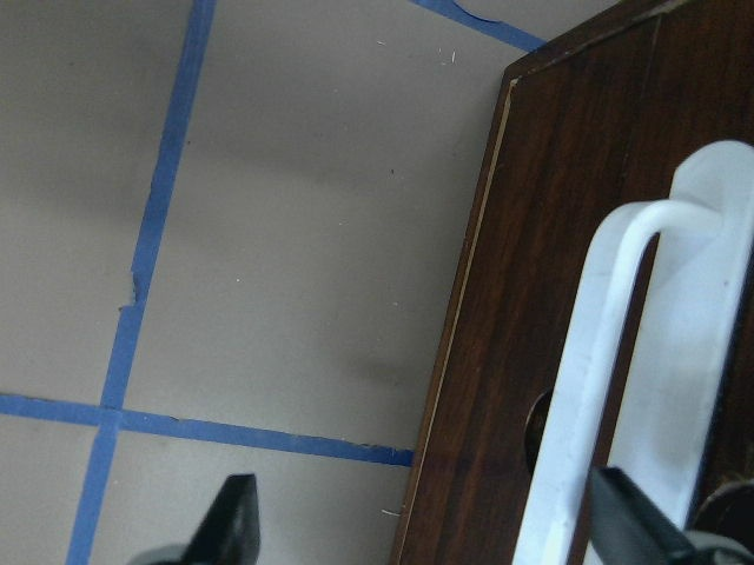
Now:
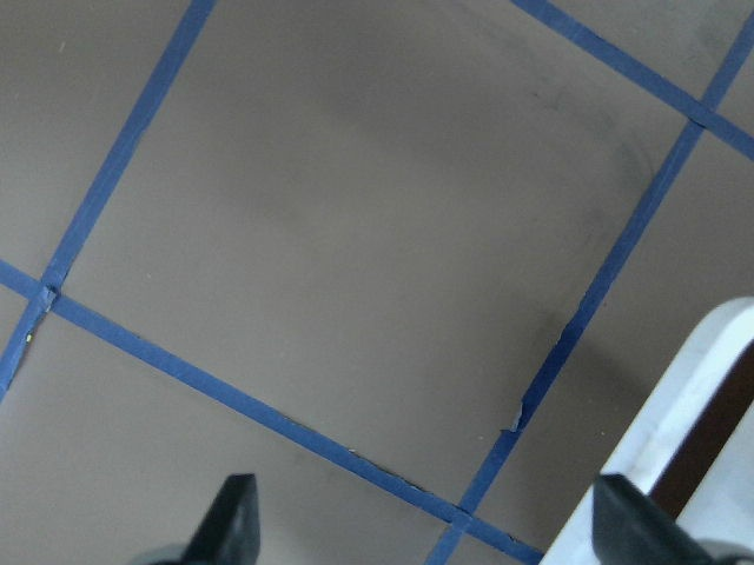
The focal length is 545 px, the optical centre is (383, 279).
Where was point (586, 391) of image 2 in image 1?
[202, 240]
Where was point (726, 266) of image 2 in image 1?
[310, 73]
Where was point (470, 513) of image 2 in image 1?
[118, 408]
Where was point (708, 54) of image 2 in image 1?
out of view
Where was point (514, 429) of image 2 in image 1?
[133, 302]
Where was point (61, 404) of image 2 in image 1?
out of view
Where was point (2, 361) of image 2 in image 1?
out of view
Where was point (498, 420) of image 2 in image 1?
[112, 299]
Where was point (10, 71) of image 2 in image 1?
out of view
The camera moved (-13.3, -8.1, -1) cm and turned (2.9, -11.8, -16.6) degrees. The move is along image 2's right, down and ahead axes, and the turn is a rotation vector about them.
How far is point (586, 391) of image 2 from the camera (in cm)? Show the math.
Match in image 1: (202, 240)
Lens distortion: small
Corrected for the turn = (202, 240) rotated by (-2.9, 11.8, 16.6) degrees = (333, 236)
Shift in x = 333 - 586 = -253 px
Pixels from centre = 333 - 383 = -50 px
Depth = (focal length × move right - pixels from centre × move ahead) / shift = (545 × (-13.3) - (-50) × (-1)) / (-253) = (-7248.5 - 50) / (-253) = -7298.5 / (-253) = 28.8 cm
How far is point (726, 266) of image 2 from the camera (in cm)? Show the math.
Match in image 1: (310, 73)
Lens distortion: small
Corrected for the turn = (310, 73) rotated by (-2.9, 11.8, 16.6) degrees = (479, 107)
Shift in x = 479 - 726 = -247 px
Pixels from centre = 479 - 383 = 96 px
Depth = (focal length × move right - pixels from centre × move ahead) / shift = (545 × (-13.3) - 96 × (-1)) / (-247) = (-7248.5 - (-96)) / (-247) = -7152.5 / (-247) = 29.0 cm
